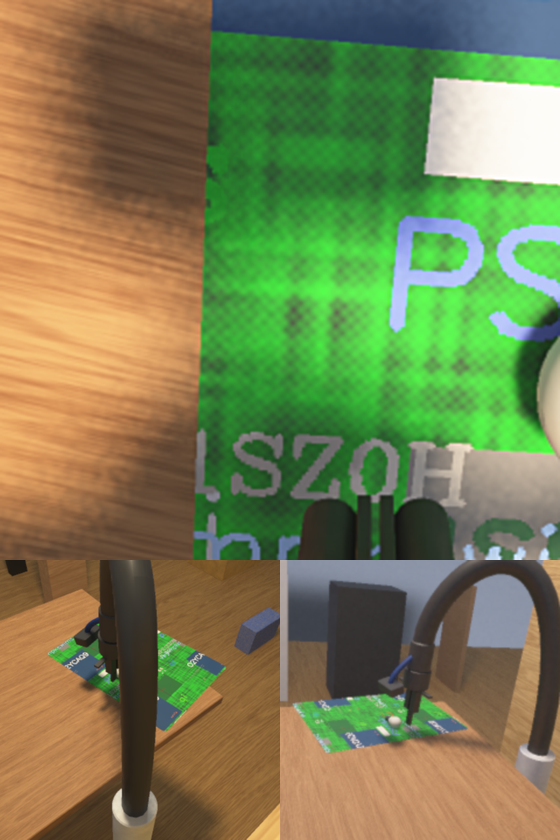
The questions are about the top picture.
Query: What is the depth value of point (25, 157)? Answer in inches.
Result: about 5.2 inches
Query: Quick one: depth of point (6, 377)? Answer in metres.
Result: about 0.143 metres
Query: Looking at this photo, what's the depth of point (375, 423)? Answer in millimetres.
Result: about 141 millimetres
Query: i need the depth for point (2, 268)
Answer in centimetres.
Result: about 13.7 centimetres
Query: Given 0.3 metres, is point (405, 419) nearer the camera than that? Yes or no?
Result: yes
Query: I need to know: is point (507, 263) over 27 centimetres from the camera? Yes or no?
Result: no
